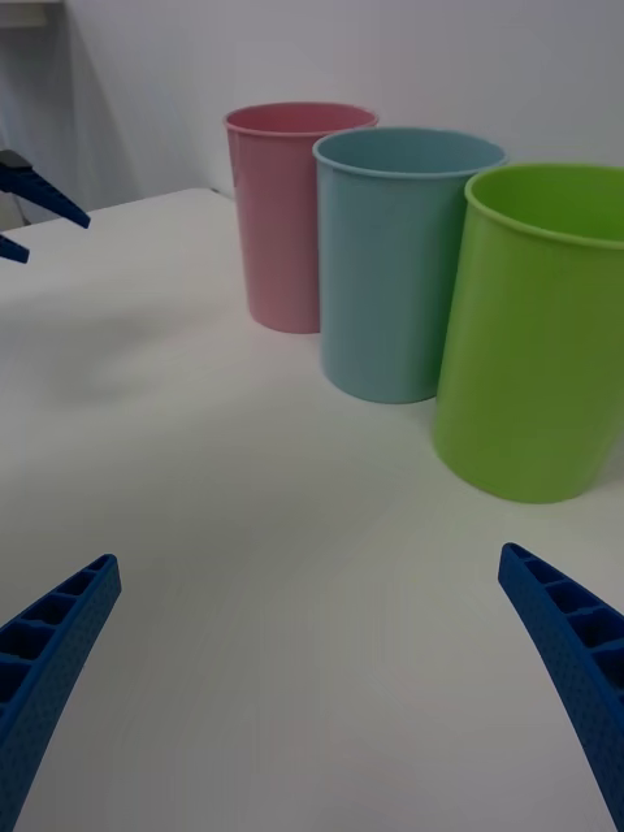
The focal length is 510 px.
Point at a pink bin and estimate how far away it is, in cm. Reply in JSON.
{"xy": [285, 222], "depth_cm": 52.8}
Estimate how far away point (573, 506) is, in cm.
41.6
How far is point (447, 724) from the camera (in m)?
0.294
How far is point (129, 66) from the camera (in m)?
1.127
